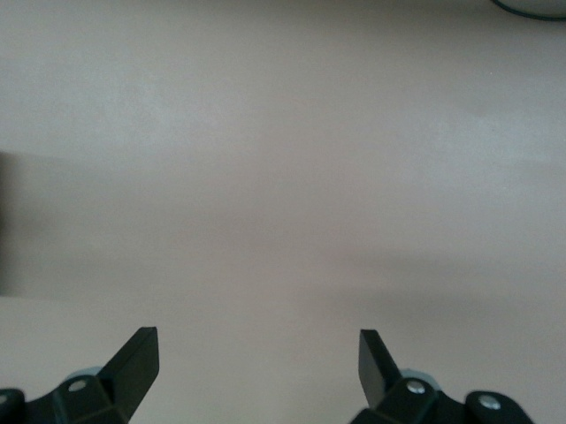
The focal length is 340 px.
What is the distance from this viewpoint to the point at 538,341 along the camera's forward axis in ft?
2.020

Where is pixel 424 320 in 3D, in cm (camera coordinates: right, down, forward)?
(24.9, 19.2, 61.0)

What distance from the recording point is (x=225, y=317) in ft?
1.994

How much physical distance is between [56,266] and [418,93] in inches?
27.15

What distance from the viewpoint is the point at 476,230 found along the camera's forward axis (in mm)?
592

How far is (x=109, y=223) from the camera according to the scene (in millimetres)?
587

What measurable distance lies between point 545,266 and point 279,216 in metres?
0.478

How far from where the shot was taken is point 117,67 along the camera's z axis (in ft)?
1.824

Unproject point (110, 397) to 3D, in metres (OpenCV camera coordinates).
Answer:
(-0.059, 0.062, 0.113)

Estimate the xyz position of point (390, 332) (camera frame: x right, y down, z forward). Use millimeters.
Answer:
(189, 214, 612)

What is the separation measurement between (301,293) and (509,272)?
372mm

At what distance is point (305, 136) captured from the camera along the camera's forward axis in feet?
1.875

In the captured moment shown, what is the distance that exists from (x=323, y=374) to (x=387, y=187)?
35.7cm

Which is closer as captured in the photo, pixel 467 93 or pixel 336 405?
pixel 467 93

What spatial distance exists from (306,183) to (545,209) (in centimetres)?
41.8

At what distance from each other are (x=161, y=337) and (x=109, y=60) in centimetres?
48.2

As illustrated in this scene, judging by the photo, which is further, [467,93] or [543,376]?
[543,376]

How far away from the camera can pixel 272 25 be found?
1.803 feet

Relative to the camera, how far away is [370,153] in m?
0.575

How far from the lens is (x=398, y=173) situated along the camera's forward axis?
1.902ft

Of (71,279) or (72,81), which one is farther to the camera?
(71,279)
